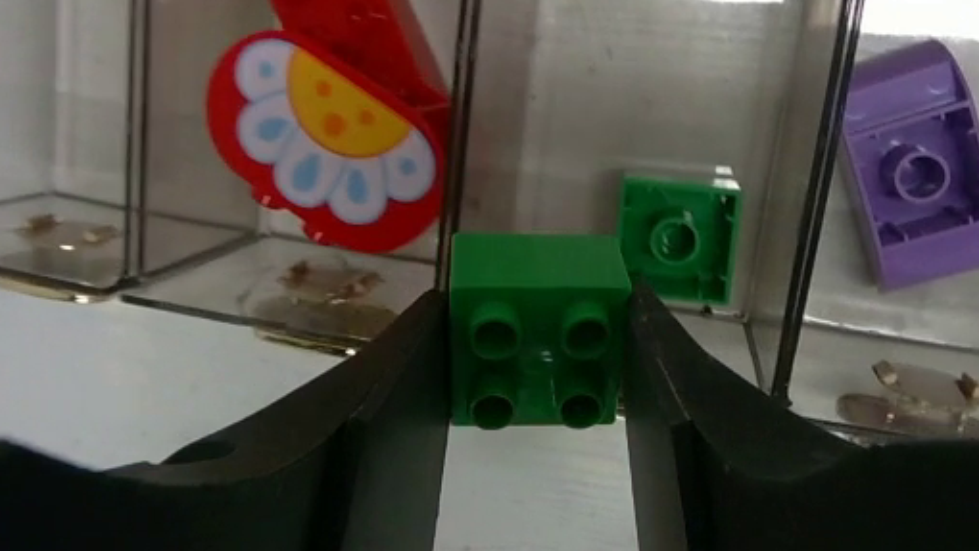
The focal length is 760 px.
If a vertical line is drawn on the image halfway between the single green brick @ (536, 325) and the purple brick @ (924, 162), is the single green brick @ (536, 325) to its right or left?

left

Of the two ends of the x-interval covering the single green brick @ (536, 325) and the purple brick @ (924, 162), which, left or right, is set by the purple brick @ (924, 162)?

right

